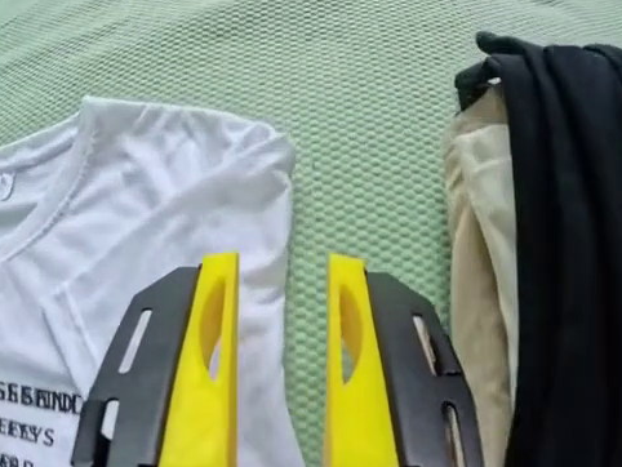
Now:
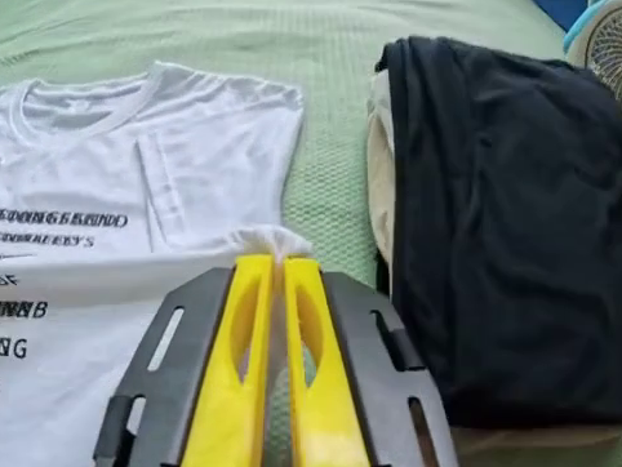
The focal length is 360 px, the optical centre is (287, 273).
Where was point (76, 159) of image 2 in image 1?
[5, 295]
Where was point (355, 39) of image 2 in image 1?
out of view
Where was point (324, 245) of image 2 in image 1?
hidden
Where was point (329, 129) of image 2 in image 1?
[378, 201]
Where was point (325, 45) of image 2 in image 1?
[354, 12]
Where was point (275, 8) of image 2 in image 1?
out of view
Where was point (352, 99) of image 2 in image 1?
[412, 125]
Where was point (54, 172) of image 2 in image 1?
out of view
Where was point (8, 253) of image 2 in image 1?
out of view
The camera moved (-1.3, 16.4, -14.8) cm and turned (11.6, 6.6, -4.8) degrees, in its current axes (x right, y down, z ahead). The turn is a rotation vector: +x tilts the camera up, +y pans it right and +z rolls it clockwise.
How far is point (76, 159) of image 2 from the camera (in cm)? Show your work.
Same point in image 1: (5, 295)
Lens distortion: too large to triangulate
Estimated depth: about 34.7 cm
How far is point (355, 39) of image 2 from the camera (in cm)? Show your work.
Same point in image 1: out of view, so can't triangulate
Estimated depth: about 48.9 cm
